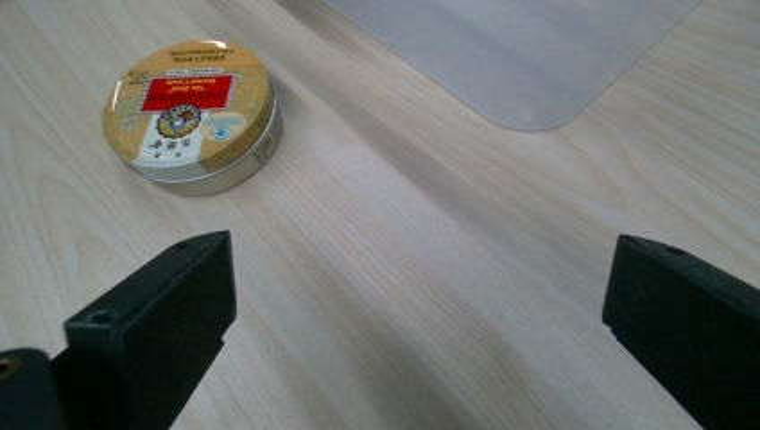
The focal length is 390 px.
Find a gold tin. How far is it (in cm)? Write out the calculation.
Position in the image: (190, 111)
Edge pixels: (119, 156), (270, 81)
Size in the image = sqrt((270 - 119)^2 + (156 - 81)^2) = 169 px
True size: about 6.5 cm
Distance from the camera = focal length * true size / size in the image = 390 * 6.5 / 169 = 15.0 cm
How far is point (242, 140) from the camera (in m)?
0.15
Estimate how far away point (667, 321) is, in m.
0.07
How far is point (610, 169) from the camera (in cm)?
16.1
